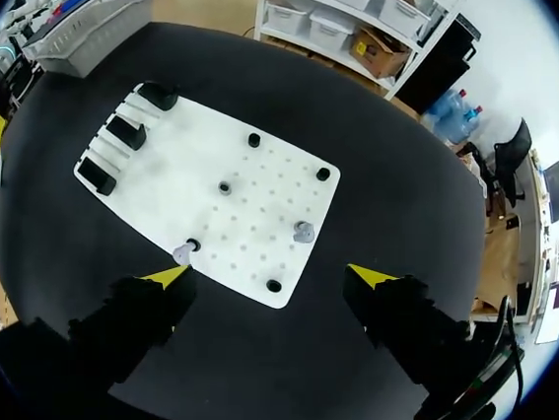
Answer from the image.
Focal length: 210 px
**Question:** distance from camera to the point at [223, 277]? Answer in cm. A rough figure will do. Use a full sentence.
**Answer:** The range from the camera to the point at [223, 277] is 18 centimeters.

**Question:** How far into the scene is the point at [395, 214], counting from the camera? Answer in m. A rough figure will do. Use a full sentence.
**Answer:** Relative to the camera, the point at [395, 214] sits at a depth of 0.23 meters.

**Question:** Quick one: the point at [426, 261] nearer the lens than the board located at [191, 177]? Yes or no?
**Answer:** No.

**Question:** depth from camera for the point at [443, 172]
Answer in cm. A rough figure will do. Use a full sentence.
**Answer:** The estimated depth of the point at [443, 172] from the camera is 27 centimeters.

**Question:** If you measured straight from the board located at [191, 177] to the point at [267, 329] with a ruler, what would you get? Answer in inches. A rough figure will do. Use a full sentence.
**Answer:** The distance of the board located at [191, 177] from the point at [267, 329] is about 7 inches.

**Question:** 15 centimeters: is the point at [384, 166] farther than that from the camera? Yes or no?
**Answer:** Yes.

